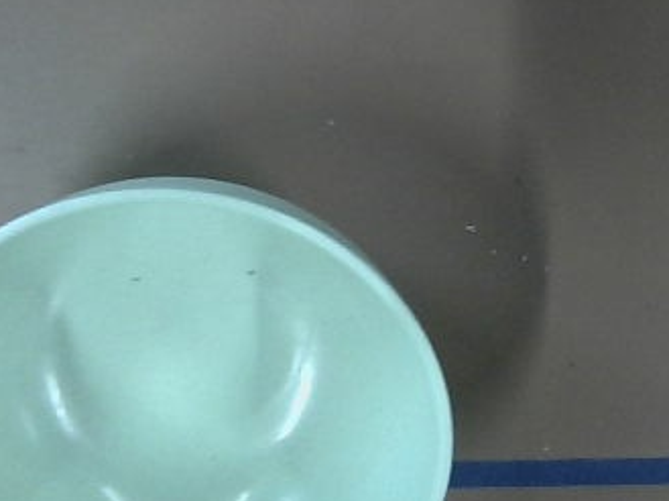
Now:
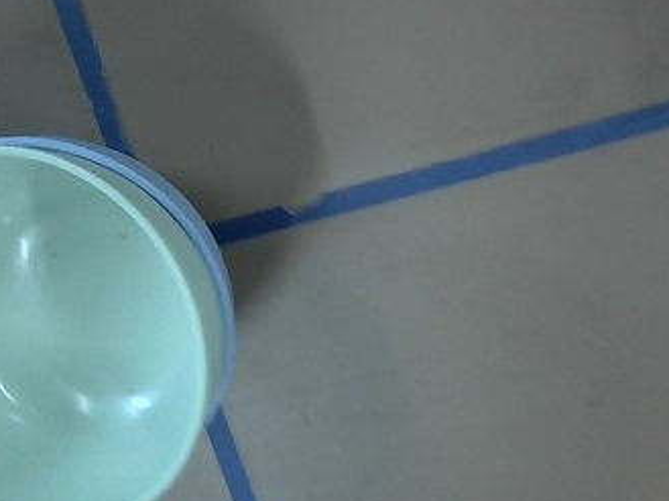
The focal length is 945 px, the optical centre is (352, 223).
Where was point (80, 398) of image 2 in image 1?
out of view
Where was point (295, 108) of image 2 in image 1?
out of view
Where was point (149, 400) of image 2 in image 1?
out of view
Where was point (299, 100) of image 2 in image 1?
out of view
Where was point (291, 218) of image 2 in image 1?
out of view
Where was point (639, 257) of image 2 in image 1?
out of view
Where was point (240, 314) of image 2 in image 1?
out of view
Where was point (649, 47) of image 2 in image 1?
out of view
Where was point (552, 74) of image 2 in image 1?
out of view
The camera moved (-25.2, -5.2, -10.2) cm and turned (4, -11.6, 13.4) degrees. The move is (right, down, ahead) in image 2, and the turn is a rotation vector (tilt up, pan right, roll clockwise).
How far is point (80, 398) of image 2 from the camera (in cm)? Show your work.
Same point in image 1: out of view, so can't triangulate
Depth ≈ 39.0 cm
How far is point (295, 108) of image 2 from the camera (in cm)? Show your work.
Same point in image 1: out of view, so can't triangulate
Depth ≈ 35.3 cm
